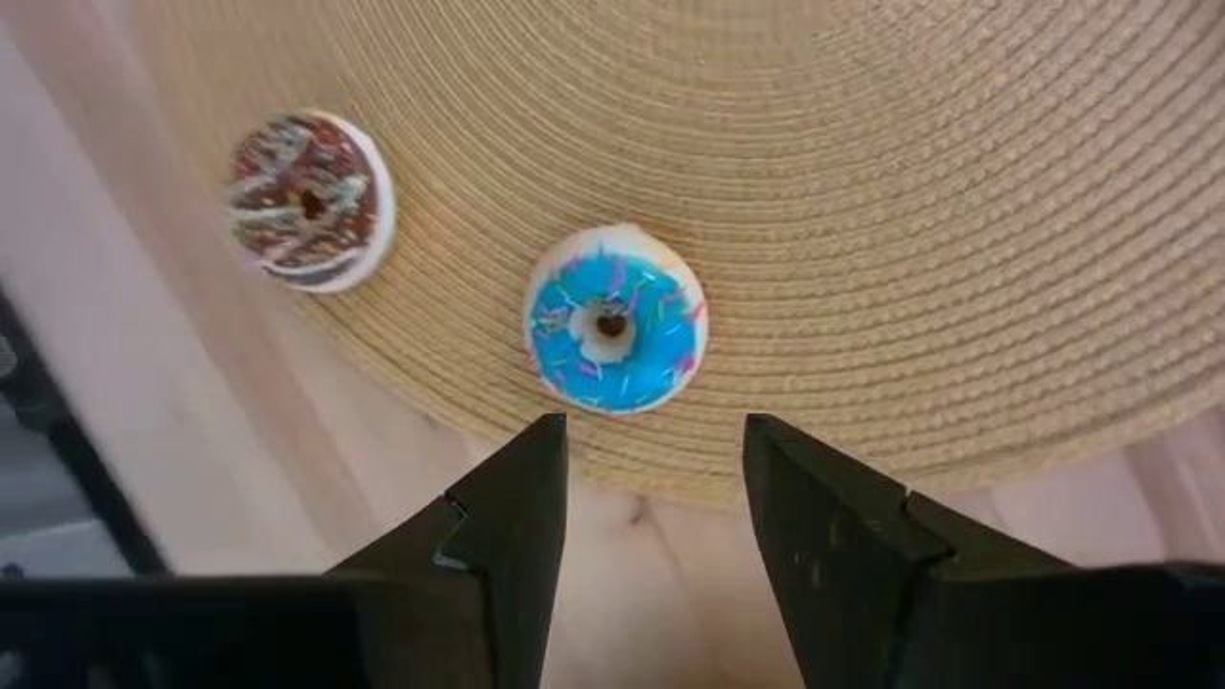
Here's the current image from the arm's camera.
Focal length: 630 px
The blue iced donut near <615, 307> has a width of 4.7cm.
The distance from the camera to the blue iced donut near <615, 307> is 16.0cm.
